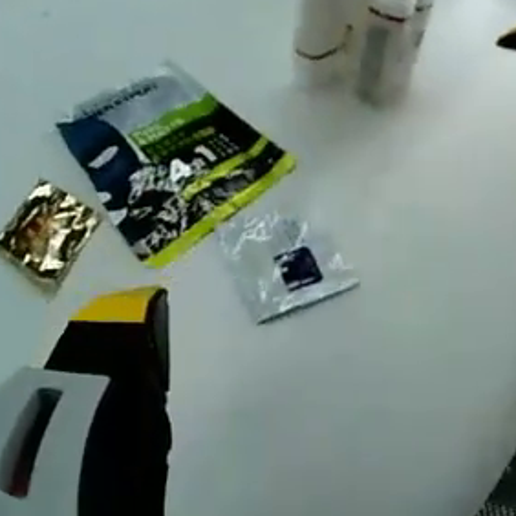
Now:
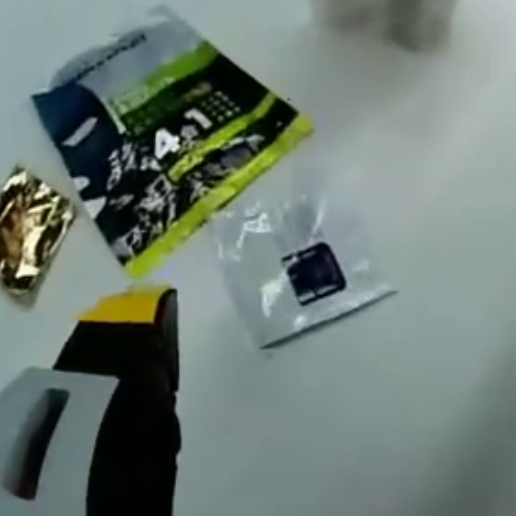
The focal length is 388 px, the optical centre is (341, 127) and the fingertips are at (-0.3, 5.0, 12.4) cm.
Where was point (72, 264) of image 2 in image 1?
[94, 260]
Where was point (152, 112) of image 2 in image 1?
[167, 146]
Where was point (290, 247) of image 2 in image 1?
[280, 249]
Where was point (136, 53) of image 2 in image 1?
[149, 98]
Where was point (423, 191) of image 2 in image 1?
[383, 214]
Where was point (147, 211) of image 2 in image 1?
[163, 221]
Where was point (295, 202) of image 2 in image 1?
[283, 218]
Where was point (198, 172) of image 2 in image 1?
[206, 193]
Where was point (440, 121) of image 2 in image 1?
[397, 164]
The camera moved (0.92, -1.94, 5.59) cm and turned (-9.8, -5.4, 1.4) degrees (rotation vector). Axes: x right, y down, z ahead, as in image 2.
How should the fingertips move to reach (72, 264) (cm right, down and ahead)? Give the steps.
In image 1: (94, 260)
Lens distortion: too large to triangulate
Estimated depth ~ 14.3 cm
Right of the camera ~ -12.8 cm
Down from the camera ~ 6.5 cm
Offset = (right, down, depth) - fingertips = (-12.8, 6.5, 14.3) - (-0.3, 5.0, 12.4) = (-12.5, 1.5, 1.9) cm
Between the fingers? no
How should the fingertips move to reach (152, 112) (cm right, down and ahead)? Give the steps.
In image 1: (167, 146)
Lens distortion: significant, but it mostly cancels in the depth
With the camera's turn undone = (167, 146) rotated by (9.8, 5.4, -1.4) degrees = (208, 84)
Parallax in x = 208 - 152 = 56 px
Pixels from centre = 208 - 341 = -133 px
Depth = (focal length * move right - pixels from centre * move ahead) / parallax = (388 * 0.92 - (-133) * 5.59) / 56 = (356.96 - (-743.47)) / 56 = 1100.43 / 56 = 19.7 cm
Right of the camera ~ -10.5 cm
Down from the camera ~ -0.8 cm
Offset = (right, down, depth) - fingertips = (-10.5, -0.8, 19.7) - (-0.3, 5.0, 12.4) = (-10.2, -5.8, 7.3) cm
Between the fingers? no
